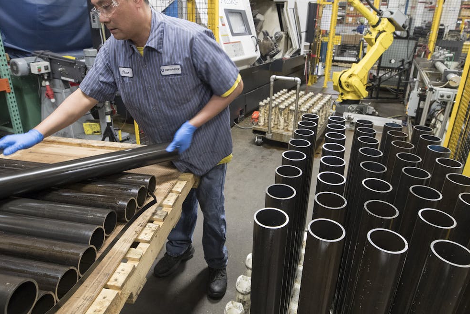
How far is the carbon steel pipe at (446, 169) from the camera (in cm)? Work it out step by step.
Edge pixels: (451, 158), (438, 191)
Physical size: about 15.4 cm
Size in pixels = sqrt((451 - 438)^2 + (191 - 158)^2) = 35 px
Focal length: about 290 px
Distance = focal length * physical size / size in pixels = 290 * 15.4 / 35 = 127.6 cm
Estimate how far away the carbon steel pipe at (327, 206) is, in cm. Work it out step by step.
Edge pixels: (313, 204), (346, 211)
Physical size: about 11.2 cm
Size in pixels = sqrt((346 - 313)^2 + (211 - 204)^2) = 34 px
Distance = focal length * physical size / size in pixels = 290 * 11.2 / 34 = 95.5 cm
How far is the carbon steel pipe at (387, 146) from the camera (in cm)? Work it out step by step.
Edge pixels: (403, 132), (381, 163)
Physical size: about 21.5 cm
Size in pixels = sqrt((403 - 381)^2 + (163 - 132)^2) = 38 px
Distance = focal length * physical size / size in pixels = 290 * 21.5 / 38 = 164.1 cm
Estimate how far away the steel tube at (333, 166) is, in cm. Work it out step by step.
Edge pixels: (319, 162), (345, 166)
Physical size: about 11.7 cm
Size in pixels = sqrt((345 - 319)^2 + (166 - 162)^2) = 26 px
Distance = focal length * physical size / size in pixels = 290 * 11.7 / 26 = 130.5 cm
